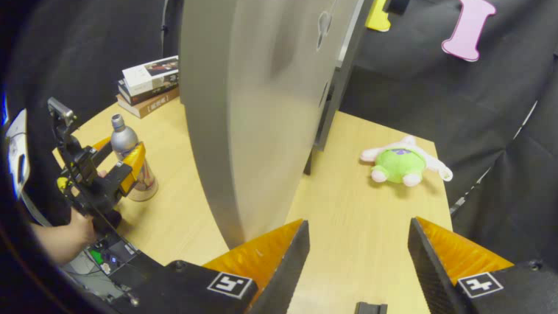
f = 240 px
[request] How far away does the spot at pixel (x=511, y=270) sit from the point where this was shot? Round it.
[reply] 5cm
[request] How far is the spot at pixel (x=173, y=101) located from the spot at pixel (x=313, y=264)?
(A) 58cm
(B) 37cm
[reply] A
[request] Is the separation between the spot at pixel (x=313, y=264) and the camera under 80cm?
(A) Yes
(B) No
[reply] A
